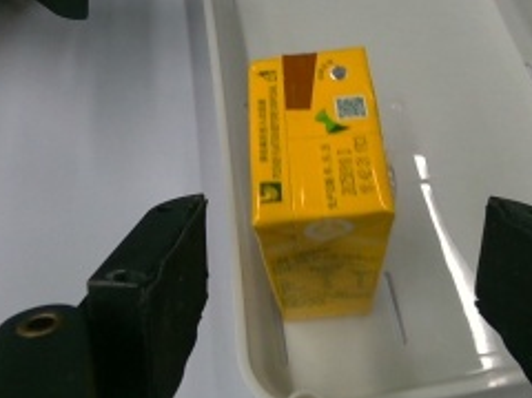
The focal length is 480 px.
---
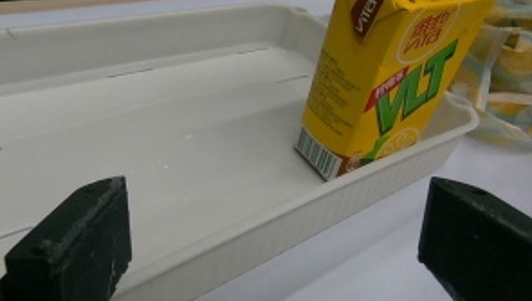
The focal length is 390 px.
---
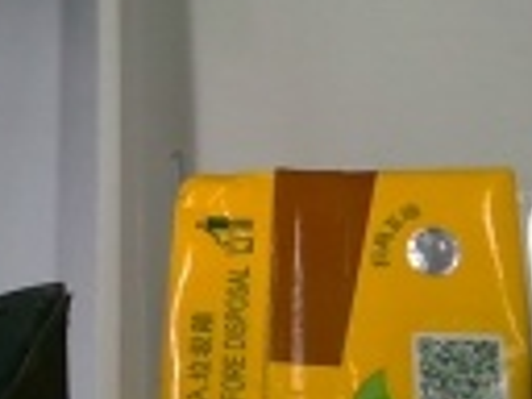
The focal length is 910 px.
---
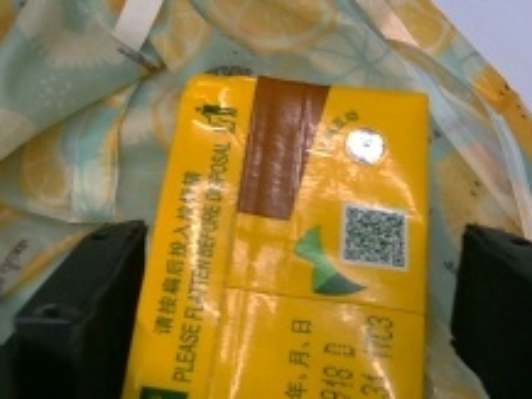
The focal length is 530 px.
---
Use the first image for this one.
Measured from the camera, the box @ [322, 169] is 5.5 inches away.
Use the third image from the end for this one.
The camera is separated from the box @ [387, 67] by 7.6 inches.
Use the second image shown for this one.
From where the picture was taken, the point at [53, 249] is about 2.4 inches away.
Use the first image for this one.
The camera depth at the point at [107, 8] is 13.6 inches.
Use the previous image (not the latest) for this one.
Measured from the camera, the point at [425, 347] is 3.8 inches away.
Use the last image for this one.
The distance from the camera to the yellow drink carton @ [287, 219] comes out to 3.1 inches.
